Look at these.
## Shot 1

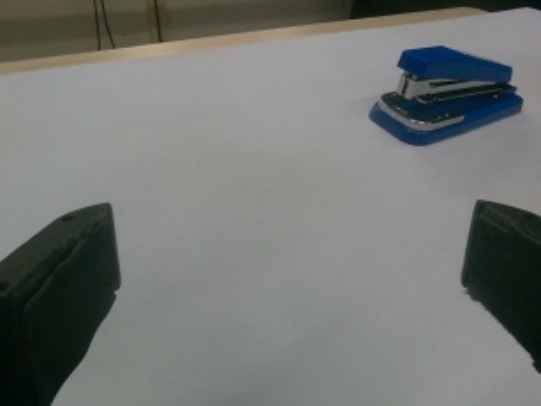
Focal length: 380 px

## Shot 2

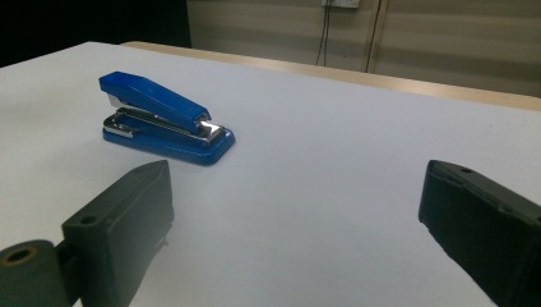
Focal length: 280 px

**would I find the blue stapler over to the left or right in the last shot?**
Left.

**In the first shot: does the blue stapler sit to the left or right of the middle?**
Right.

